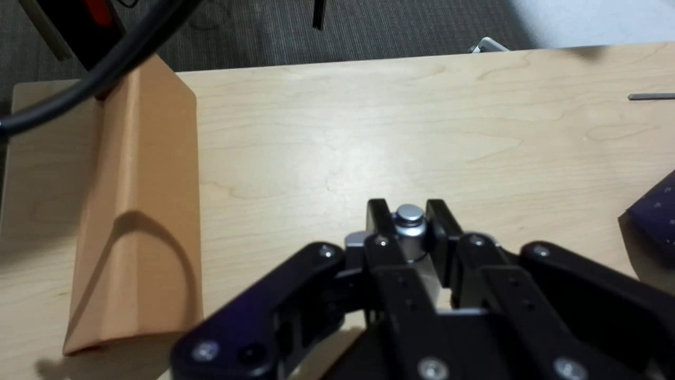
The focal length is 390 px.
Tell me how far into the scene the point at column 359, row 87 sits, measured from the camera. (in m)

It's 0.307 m away.

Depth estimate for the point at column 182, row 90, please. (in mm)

260 mm, roughly.

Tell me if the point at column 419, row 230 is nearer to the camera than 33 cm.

yep

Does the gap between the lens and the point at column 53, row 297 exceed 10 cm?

yep

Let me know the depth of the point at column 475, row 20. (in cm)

135.6 cm.

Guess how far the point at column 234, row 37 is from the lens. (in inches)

Its depth is about 47.0 in.

